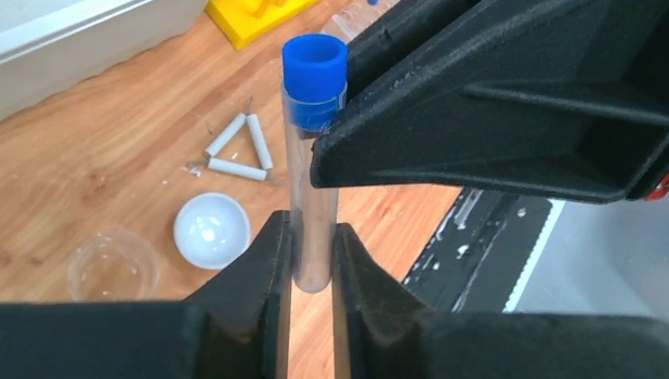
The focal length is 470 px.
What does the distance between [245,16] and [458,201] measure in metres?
0.316

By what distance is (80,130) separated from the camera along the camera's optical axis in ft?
1.264

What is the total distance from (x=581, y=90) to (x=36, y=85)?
359mm

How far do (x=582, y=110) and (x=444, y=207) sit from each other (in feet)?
1.477

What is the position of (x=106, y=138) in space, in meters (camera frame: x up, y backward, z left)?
(0.044, -0.394, 0.198)

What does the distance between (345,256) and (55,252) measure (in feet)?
1.095

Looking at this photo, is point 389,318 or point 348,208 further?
point 348,208

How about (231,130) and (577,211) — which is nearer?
(231,130)

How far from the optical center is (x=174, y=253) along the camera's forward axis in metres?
0.396

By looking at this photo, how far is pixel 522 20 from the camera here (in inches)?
3.32

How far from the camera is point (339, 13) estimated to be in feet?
1.767

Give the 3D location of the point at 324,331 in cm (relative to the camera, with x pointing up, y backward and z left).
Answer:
(-13.2, -44.0, 1.0)

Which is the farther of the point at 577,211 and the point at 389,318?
the point at 577,211

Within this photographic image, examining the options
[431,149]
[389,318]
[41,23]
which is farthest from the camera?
[41,23]

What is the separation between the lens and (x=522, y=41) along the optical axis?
89 mm

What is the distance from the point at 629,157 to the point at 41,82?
36.8 centimetres

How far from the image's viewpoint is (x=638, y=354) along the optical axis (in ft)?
0.107

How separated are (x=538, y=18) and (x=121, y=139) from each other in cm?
38.7

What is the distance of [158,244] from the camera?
39.3cm

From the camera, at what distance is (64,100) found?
0.385m

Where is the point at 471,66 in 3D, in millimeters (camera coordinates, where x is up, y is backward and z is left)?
(23, -89, -26)

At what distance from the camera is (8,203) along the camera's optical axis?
34.9 cm

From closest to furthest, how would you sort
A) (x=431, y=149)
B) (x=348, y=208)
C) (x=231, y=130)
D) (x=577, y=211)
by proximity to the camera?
(x=431, y=149)
(x=231, y=130)
(x=348, y=208)
(x=577, y=211)
